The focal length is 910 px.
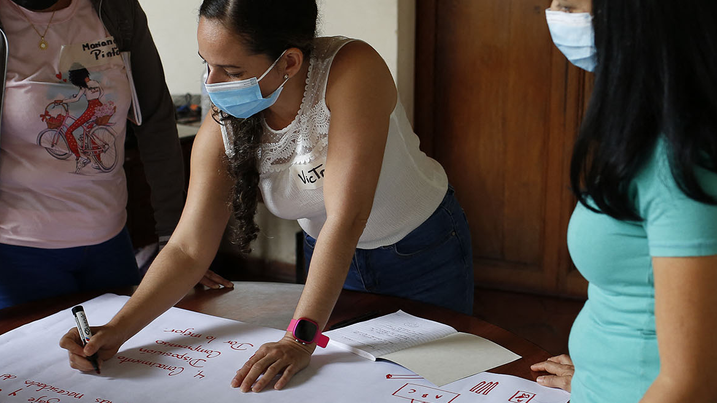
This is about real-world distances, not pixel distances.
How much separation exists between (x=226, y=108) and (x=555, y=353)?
2160 millimetres

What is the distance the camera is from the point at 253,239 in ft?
5.97

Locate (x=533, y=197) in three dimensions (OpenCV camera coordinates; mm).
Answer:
(775, -19, 4067)

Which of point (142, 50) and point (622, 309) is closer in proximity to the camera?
point (622, 309)

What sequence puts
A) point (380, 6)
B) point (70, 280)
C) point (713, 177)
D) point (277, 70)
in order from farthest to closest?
point (380, 6) > point (70, 280) > point (277, 70) > point (713, 177)

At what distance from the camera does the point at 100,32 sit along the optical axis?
6.37 ft

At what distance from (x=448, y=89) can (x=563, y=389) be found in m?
2.83

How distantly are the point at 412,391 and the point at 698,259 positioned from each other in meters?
0.63

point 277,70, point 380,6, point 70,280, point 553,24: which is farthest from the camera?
point 380,6

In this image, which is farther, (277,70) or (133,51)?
(133,51)

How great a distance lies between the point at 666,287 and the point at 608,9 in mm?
273

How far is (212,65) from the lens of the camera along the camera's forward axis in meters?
1.57

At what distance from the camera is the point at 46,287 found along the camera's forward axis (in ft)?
6.26

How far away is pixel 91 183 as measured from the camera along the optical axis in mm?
1928

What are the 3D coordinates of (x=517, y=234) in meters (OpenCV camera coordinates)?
(0.72, 0.15, 4.14)

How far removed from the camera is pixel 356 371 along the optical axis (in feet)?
4.78

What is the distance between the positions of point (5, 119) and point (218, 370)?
0.75 metres

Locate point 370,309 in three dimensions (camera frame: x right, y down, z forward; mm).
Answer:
(23, 207, 1748)

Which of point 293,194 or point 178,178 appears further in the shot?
point 178,178

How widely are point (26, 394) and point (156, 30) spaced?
10.8 feet

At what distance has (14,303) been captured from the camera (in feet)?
6.23

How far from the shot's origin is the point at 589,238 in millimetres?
958

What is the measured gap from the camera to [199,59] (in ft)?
14.1
